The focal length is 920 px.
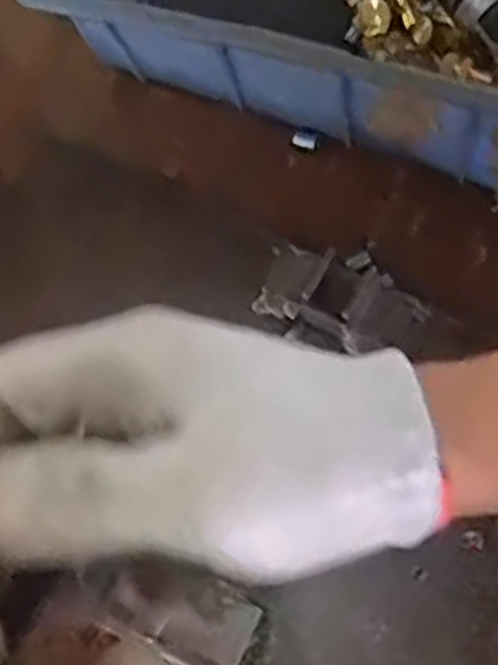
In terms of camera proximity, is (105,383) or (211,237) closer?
(105,383)

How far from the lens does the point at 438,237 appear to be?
410 mm

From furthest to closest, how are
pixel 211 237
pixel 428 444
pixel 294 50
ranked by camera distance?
pixel 211 237 > pixel 294 50 > pixel 428 444

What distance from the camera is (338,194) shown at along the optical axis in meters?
0.432

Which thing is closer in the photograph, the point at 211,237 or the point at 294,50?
the point at 294,50

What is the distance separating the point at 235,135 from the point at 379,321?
120 mm

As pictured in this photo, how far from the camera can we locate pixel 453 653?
34.2cm

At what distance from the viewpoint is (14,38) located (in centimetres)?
47.5

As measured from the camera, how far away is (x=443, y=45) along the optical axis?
1.394 feet

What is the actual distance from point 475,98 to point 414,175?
80 mm

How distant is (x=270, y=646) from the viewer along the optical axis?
1.152 feet

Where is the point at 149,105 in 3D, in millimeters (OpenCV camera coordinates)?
(-48, -111, 453)

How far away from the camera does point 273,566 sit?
0.807 feet

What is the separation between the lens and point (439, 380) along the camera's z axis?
28.9cm

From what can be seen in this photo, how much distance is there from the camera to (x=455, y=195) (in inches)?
16.32

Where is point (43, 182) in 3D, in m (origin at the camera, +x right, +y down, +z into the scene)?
(-0.095, -0.070, 0.437)

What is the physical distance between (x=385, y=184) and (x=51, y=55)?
0.181 m

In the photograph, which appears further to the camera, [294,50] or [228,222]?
[228,222]

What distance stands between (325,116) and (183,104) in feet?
0.255

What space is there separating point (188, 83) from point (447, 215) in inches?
5.49

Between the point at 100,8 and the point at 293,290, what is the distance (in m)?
0.141

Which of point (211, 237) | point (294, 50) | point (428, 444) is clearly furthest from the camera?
point (211, 237)

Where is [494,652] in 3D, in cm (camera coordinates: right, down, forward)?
(9.3, 12.0, 34.0)
